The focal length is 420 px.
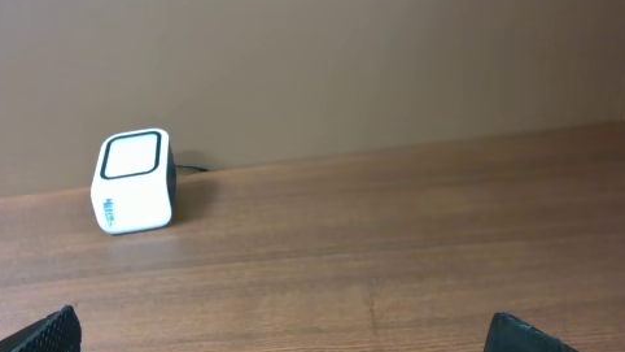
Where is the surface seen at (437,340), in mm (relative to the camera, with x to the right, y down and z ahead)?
(92, 122, 317)

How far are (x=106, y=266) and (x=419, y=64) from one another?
0.470m

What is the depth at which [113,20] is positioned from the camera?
20.71 inches

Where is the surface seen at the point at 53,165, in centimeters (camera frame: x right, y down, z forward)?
(-39.0, -1.6, 60.6)

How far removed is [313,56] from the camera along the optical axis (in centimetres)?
57.1

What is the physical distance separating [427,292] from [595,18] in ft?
1.546

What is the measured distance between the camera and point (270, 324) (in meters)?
0.343

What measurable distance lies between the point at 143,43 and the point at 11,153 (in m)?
0.271

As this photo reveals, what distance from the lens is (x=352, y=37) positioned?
0.565 meters

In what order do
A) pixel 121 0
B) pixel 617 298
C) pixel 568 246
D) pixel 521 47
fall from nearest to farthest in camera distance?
pixel 617 298, pixel 568 246, pixel 121 0, pixel 521 47

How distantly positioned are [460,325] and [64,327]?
1.003ft

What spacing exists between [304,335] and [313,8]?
0.403 metres

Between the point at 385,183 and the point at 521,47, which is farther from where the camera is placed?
the point at 521,47

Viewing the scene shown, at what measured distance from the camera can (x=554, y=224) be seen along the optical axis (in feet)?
1.437

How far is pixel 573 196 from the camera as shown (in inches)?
18.88

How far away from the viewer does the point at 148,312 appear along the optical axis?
1.202 feet

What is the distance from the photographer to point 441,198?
501 millimetres

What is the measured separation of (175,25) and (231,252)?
0.308 m

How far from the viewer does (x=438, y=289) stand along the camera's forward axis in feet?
1.197

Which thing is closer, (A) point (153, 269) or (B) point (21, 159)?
(A) point (153, 269)

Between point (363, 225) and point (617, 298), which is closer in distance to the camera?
point (617, 298)

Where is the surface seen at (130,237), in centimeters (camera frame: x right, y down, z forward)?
(-21.6, 7.2, 48.2)

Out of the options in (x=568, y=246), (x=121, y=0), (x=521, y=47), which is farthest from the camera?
(x=521, y=47)
